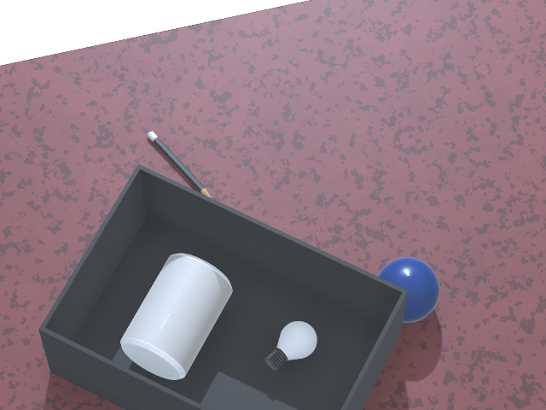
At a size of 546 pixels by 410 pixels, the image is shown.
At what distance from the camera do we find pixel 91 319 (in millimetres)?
2068

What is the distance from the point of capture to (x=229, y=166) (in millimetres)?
2146

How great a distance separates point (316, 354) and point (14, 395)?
1.016ft

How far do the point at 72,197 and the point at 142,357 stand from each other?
8.49 inches

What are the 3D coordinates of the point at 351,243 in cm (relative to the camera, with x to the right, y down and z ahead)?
(8.3, 4.1, 210.9)

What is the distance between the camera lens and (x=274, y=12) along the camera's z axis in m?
2.23

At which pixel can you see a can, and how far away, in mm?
(177,316), 1992 mm

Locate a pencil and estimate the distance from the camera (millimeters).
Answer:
(177,163), 2139 millimeters

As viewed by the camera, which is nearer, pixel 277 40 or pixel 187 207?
pixel 187 207

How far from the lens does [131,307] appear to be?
2.07 m

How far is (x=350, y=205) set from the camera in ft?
6.98

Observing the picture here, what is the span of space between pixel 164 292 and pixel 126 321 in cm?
8.2

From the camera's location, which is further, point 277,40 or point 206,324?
point 277,40

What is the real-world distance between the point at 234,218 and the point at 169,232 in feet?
0.43

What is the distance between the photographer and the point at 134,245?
210.4cm

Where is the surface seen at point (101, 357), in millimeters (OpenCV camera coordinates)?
(-164, 146, 1926)

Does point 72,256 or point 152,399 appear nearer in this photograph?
point 152,399

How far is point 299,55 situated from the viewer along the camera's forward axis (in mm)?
2204

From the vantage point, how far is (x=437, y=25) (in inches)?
87.42
